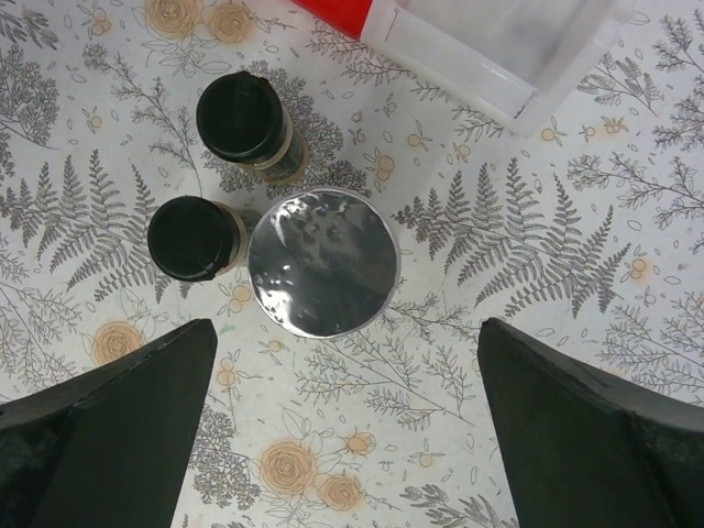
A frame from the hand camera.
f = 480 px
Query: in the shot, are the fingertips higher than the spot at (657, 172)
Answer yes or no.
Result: No
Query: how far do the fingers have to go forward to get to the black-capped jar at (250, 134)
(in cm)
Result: About 10.5 centimetres
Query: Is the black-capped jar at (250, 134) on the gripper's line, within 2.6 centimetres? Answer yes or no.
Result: No
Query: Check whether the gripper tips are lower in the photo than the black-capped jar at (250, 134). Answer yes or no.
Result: Yes
